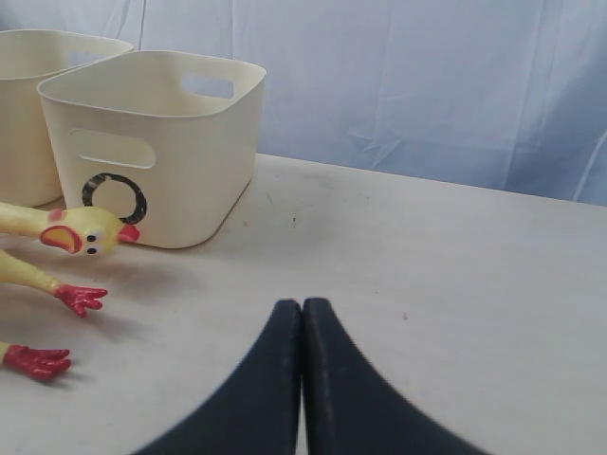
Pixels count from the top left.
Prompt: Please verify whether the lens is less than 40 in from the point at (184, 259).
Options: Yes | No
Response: Yes

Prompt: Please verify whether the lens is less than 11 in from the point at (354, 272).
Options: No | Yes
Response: No

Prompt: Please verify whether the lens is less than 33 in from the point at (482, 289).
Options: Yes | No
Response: Yes

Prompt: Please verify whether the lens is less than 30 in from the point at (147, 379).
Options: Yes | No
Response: Yes

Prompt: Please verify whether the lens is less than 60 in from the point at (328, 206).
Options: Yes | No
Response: Yes

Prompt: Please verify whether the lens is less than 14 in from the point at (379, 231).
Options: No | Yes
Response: No

